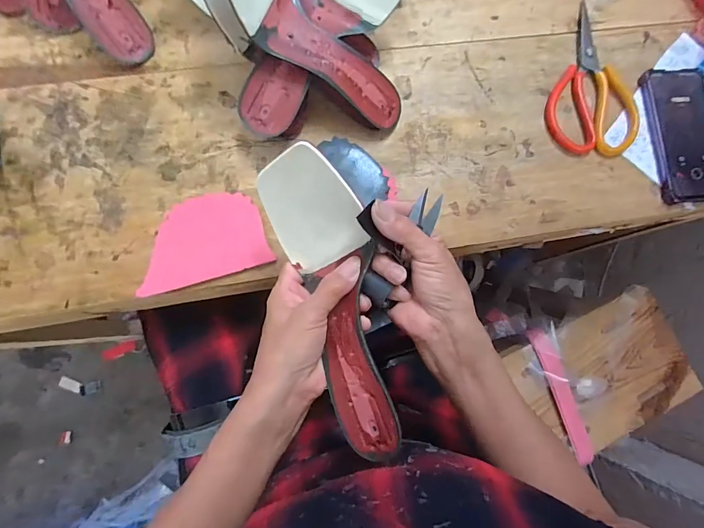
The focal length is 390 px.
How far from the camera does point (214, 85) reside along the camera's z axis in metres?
0.43

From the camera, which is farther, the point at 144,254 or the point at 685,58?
the point at 685,58

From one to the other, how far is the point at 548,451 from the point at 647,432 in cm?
90.5

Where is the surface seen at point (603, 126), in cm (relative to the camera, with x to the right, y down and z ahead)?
(30.2, -16.4, 44.7)

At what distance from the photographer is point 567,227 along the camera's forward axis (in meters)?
0.42

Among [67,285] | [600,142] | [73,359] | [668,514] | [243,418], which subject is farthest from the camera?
[73,359]

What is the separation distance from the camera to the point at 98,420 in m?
1.02

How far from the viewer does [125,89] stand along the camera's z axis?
1.404ft

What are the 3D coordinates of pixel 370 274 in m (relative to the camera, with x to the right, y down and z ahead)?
(0.016, 0.009, 0.312)

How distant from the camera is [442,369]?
1.007ft

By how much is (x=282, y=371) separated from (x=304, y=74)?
0.929 feet

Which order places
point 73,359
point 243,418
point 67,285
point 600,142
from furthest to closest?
point 73,359, point 600,142, point 67,285, point 243,418

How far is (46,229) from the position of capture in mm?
401

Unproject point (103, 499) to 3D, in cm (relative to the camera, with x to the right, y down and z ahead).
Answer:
(-59.2, 56.5, 96.0)

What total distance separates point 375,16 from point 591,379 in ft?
1.90

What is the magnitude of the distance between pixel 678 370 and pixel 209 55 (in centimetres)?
81.5

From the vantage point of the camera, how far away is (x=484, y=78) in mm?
449

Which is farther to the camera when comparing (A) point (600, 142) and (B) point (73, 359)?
(B) point (73, 359)

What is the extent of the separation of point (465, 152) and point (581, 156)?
0.453ft

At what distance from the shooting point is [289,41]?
0.37m

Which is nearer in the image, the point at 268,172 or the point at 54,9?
the point at 268,172

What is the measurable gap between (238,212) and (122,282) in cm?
13.2

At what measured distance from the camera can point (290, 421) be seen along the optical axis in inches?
11.61
